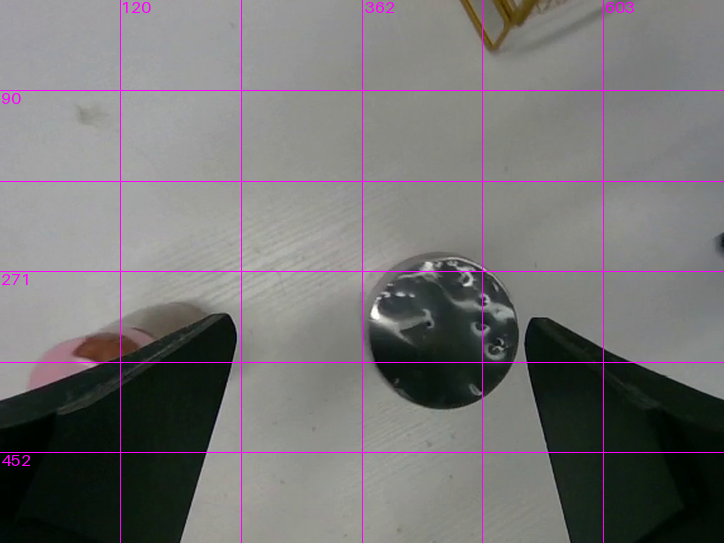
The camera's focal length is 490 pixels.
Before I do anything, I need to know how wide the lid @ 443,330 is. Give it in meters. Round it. 0.06 m.
